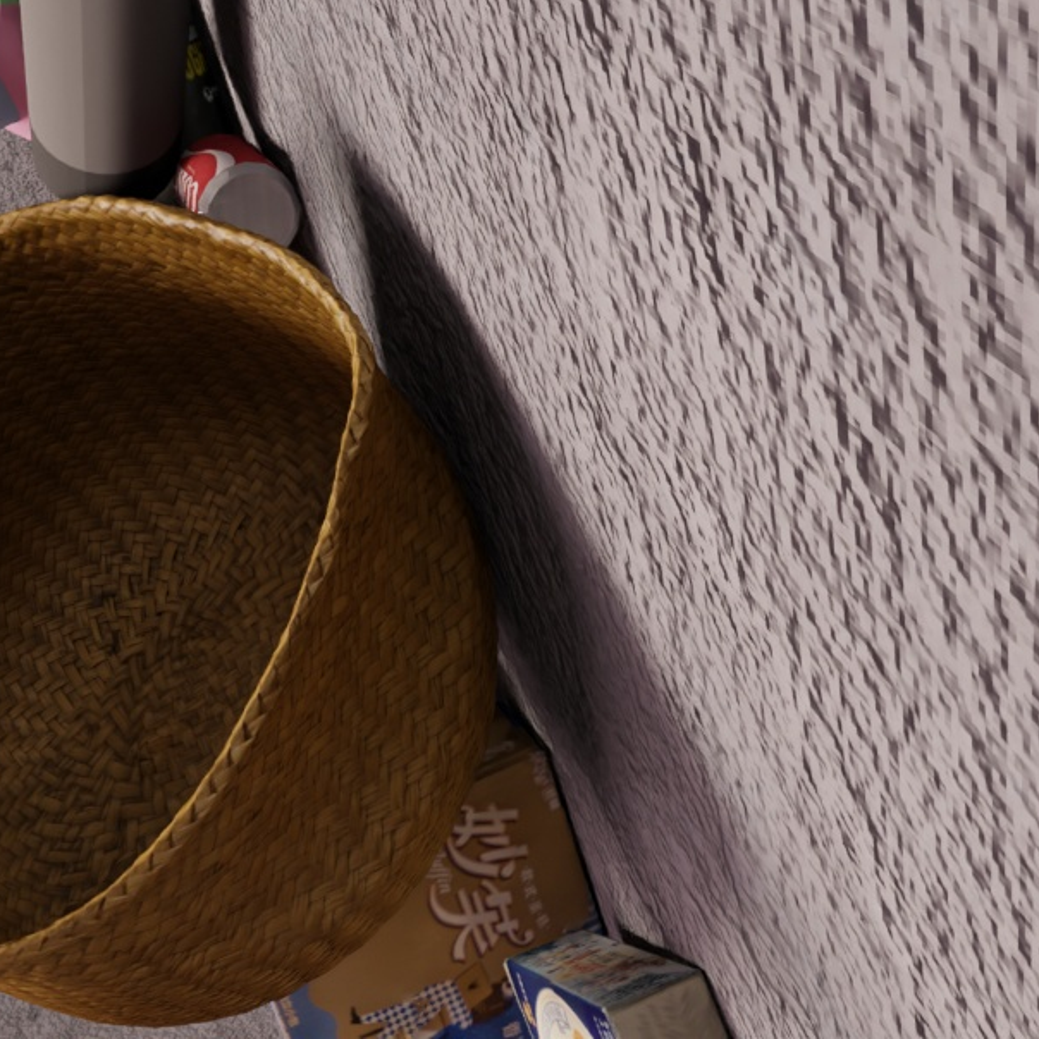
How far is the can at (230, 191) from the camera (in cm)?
83.4
